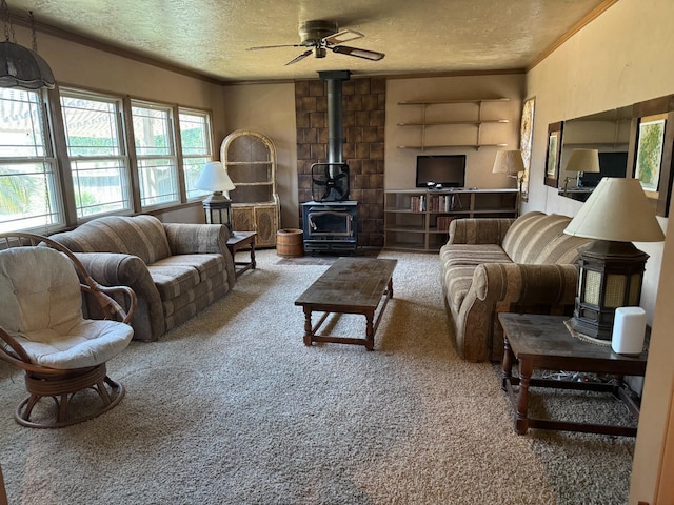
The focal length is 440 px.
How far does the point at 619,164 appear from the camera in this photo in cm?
292

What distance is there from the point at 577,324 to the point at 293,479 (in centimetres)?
161

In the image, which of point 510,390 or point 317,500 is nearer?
point 317,500

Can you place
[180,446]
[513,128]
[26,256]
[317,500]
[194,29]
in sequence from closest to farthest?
1. [317,500]
2. [180,446]
3. [26,256]
4. [194,29]
5. [513,128]

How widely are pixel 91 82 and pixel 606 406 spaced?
4922 millimetres

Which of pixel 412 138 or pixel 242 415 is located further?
pixel 412 138

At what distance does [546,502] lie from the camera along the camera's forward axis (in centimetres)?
180

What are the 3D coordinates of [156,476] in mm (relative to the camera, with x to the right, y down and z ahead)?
(-804, 996, 1979)

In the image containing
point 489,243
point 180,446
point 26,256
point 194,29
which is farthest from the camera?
point 489,243

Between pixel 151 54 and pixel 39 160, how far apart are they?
6.21 feet

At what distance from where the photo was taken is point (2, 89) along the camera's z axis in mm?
3457

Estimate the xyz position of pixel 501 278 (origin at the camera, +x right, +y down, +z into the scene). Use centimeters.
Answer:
(102, 16, 275)

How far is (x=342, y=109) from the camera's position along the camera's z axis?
256 inches

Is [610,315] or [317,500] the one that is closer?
[317,500]

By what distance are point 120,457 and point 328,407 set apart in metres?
1.06

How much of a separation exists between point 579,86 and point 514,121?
266 cm

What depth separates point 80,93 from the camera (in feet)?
13.8

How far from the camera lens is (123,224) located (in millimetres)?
4156

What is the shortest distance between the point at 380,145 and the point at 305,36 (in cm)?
299

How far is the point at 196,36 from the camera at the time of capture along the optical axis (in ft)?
13.6

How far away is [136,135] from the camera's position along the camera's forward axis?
200 inches

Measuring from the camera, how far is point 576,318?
2336mm

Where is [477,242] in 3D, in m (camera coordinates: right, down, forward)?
(1.53, -0.11, 4.85)
